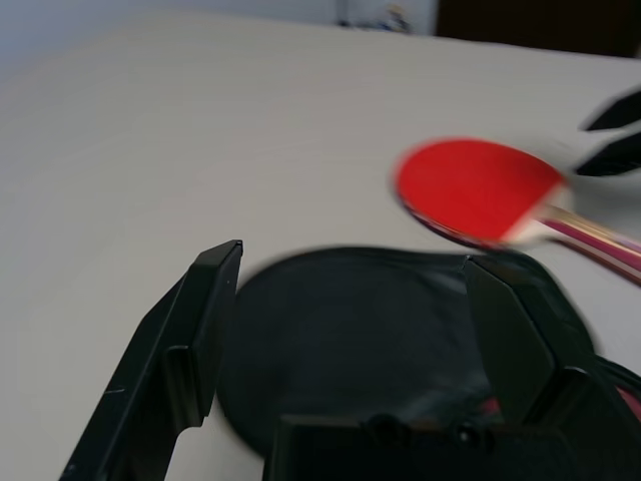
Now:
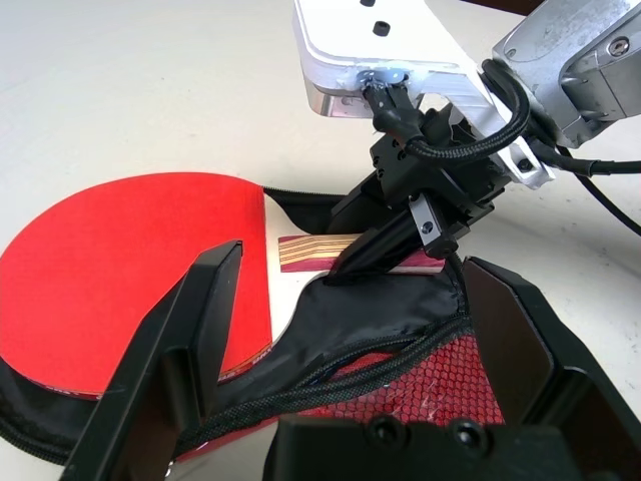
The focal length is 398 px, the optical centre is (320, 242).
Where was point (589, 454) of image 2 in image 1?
on the gripper
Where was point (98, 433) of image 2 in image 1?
on the gripper
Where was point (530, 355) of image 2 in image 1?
on the gripper
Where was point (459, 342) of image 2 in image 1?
hidden
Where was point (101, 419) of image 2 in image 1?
on the gripper
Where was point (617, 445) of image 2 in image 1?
on the gripper
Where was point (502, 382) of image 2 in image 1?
on the gripper
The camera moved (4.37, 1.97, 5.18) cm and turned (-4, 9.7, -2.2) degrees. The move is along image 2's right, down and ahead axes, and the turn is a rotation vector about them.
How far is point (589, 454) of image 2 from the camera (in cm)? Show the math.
Match in image 1: it moves with the camera, so can't triangulate
Estimated depth ≈ 7.6 cm
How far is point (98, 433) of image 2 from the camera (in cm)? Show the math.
Match in image 1: it moves with the camera, so can't triangulate
Estimated depth ≈ 6.1 cm
